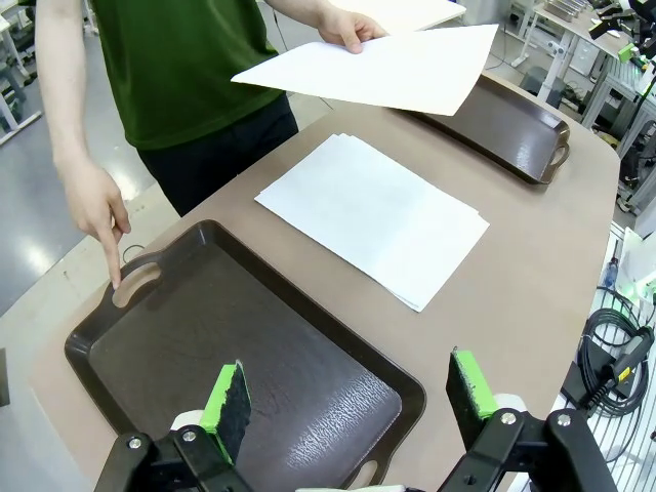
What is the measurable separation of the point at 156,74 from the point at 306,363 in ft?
1.587

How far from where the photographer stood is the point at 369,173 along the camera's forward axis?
0.602 m

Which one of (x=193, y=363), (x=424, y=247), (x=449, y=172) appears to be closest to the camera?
(x=193, y=363)

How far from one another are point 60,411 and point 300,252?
1.325 feet

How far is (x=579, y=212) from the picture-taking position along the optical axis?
598 mm

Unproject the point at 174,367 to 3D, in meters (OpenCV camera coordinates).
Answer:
(-0.192, 0.130, 0.414)

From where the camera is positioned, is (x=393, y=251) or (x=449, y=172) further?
(x=449, y=172)

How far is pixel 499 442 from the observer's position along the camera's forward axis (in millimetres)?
77

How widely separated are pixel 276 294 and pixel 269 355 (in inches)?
3.20

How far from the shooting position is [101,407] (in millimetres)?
355

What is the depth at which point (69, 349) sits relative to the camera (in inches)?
15.55

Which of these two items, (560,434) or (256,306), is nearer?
(560,434)

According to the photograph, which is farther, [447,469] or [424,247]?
[424,247]

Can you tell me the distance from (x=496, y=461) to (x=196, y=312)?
0.439 metres

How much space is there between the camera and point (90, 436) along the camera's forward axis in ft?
1.168

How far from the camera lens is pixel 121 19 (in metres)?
0.388

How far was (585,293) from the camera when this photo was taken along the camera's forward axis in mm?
506

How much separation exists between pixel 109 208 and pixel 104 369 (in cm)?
20.6

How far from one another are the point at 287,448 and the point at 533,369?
33.6 cm

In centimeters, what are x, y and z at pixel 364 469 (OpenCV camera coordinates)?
(3.6, 23.1, 36.4)

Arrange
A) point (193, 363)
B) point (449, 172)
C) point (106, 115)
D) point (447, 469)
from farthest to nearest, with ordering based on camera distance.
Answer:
point (106, 115)
point (449, 172)
point (193, 363)
point (447, 469)

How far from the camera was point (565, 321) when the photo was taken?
0.479 m

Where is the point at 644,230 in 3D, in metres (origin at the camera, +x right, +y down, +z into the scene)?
(1.688, -0.168, 1.482)
